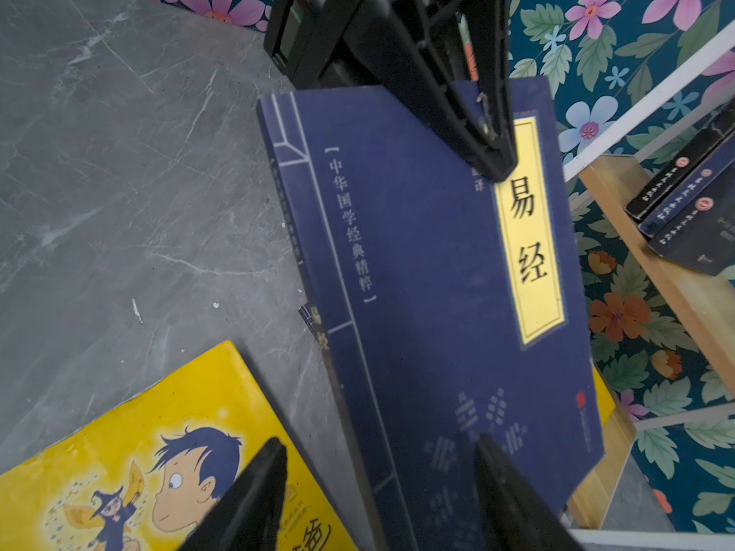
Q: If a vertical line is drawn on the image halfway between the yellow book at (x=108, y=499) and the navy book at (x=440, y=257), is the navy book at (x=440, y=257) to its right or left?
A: right
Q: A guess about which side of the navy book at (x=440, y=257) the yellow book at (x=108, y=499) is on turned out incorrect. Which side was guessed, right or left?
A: right
